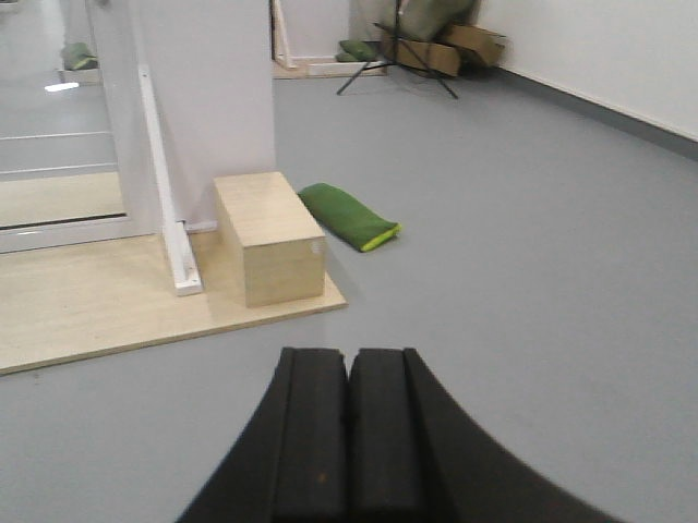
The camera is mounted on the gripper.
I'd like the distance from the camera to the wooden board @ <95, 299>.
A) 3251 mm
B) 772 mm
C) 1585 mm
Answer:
C) 1585 mm
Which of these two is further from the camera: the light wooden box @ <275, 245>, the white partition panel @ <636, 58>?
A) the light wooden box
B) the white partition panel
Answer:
B) the white partition panel
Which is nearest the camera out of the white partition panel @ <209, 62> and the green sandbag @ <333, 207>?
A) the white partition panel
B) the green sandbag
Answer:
A) the white partition panel
